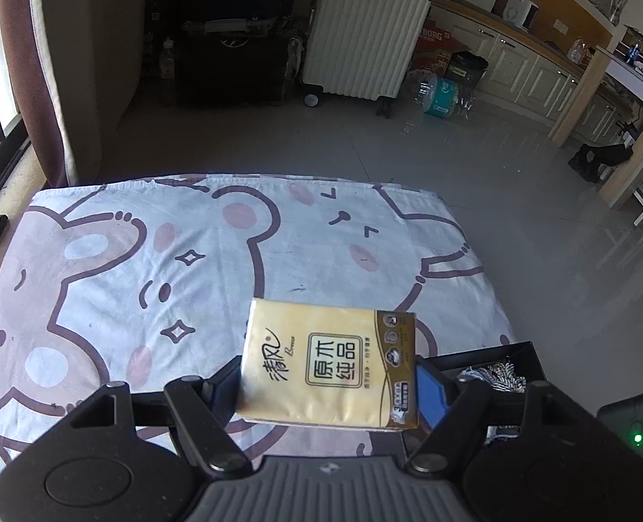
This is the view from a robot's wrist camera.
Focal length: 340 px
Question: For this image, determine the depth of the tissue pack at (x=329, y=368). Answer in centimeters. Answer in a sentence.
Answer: Along the camera's viewing axis, the tissue pack at (x=329, y=368) is 12.5 cm out.

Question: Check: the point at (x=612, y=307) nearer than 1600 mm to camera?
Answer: Yes

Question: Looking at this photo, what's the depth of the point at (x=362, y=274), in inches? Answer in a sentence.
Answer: Along the camera's viewing axis, the point at (x=362, y=274) is 17.0 in out.

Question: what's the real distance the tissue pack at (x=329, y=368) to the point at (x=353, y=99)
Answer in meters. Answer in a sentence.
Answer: A string stretched from the tissue pack at (x=329, y=368) to the point at (x=353, y=99) would measure 1.259 m.

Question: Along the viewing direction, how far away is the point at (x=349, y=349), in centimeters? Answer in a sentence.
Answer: Relative to the camera, the point at (x=349, y=349) sits at a depth of 12.9 cm.

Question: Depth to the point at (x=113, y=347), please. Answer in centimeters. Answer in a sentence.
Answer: From the lens, the point at (x=113, y=347) is about 30.4 cm away.

